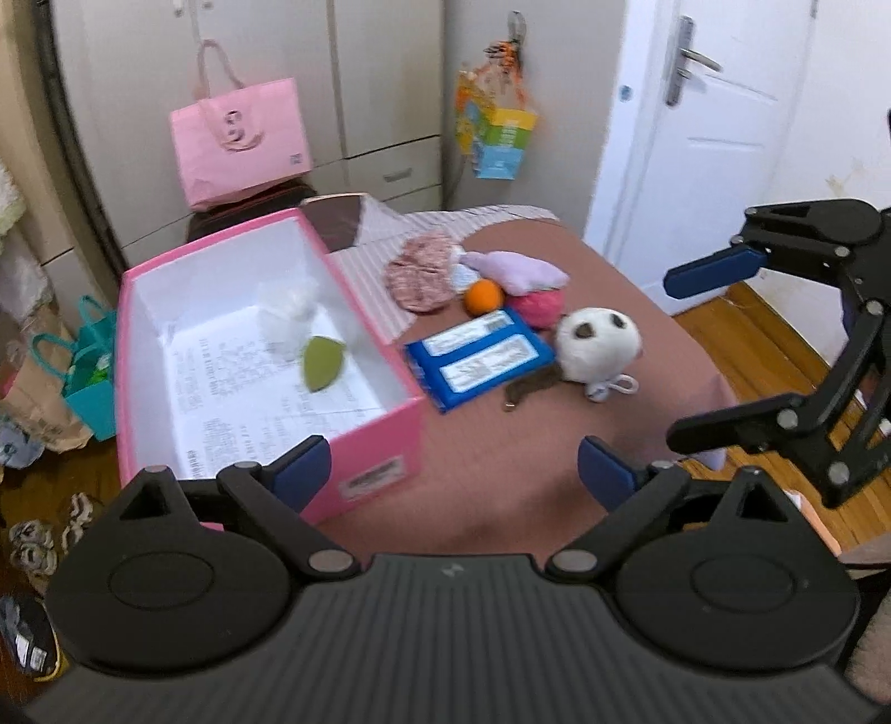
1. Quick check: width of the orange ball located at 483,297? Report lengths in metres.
0.045 metres
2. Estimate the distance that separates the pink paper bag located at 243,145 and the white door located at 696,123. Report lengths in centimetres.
109.2 centimetres
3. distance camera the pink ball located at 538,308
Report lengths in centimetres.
42.5 centimetres
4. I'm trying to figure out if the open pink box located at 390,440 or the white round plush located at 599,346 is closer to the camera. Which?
the open pink box
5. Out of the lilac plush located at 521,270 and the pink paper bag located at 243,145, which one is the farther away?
the pink paper bag
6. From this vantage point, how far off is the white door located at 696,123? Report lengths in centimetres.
78.7 centimetres
